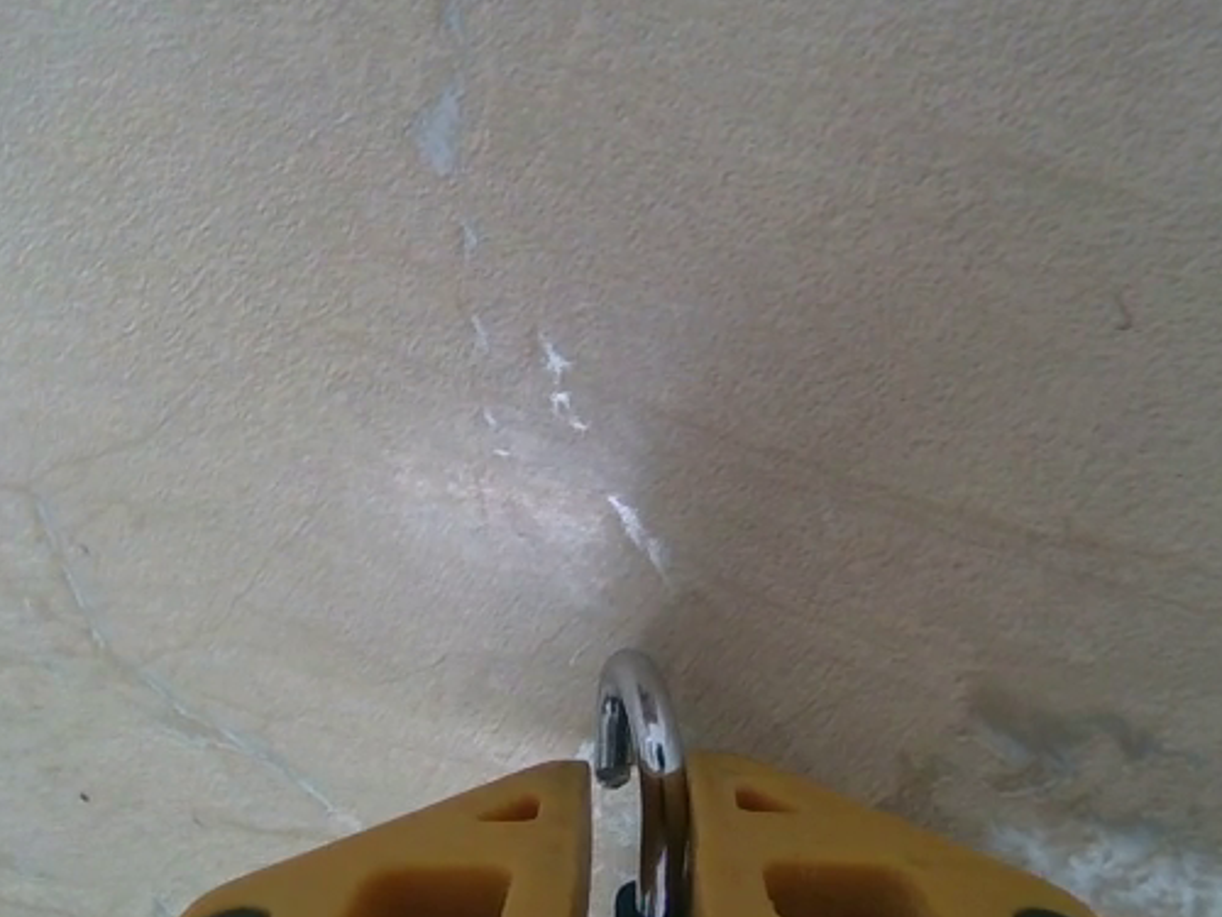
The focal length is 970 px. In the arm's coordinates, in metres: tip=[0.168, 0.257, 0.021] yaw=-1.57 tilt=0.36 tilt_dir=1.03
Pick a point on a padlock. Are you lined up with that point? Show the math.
Padlock: at (636, 729)
Where the gripper would land: (641, 801)
Error right in the picture ≈ 0.000 m
Error up in the picture ≈ 0.009 m
Picture right, in the arm's axes = (cos(yaw), sin(yaw)) = (cos(-1.57), sin(-1.57)) = (0.001, -1.000)
Picture up, in the arm's axes = (-sin(yaw), cos(yaw)) = (1.000, 0.001)
Move = error right × picture right + error up × picture up = 0.000 × (0.001, -1.000) + 0.009 × (1.000, 0.001) = (0.009, 0.000) m
Goal = tip + move = (0.168, 0.257) + (0.009, 0.000) = (0.177, 0.257) m
Length of the move = √(0.009² + 0.000²) = 0.009 m
Lined up (within 0.02 m)? 0.009 < 0.02, so yes
